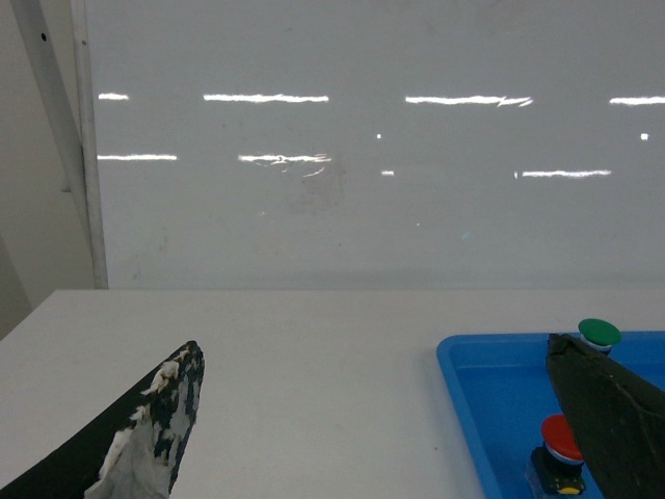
The spot at pixel (x=498, y=276) is how far from the camera? Give it in centimeters. Leave out the unit.

64.0

Distance from camera to the tray at (x=456, y=363): does it exceed 25 cm? Reply YES or NO.

YES

